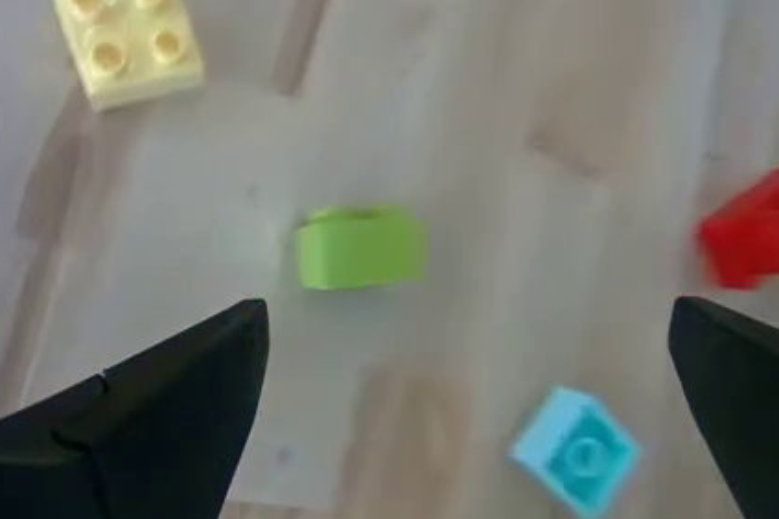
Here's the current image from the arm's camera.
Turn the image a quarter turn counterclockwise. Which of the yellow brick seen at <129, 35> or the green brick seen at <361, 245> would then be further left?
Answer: The yellow brick.
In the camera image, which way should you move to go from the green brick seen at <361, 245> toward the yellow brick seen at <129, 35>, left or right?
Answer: Left.
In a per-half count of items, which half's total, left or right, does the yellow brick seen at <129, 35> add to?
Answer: Left.
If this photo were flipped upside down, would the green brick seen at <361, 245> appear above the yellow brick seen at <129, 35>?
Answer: Yes.
